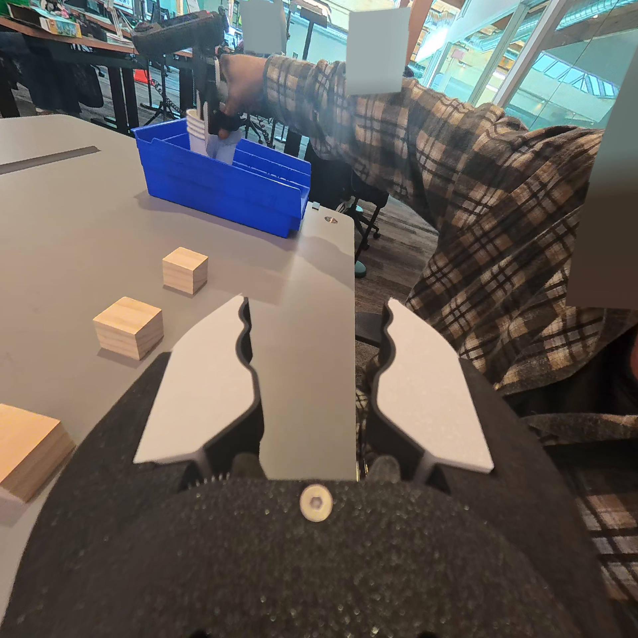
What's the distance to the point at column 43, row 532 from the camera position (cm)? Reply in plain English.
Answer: I'd say 4.8 cm.
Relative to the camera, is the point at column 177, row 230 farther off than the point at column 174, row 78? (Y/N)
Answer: N
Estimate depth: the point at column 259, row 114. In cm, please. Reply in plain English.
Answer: About 44.4 cm from the camera.
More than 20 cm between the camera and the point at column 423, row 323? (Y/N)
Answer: N
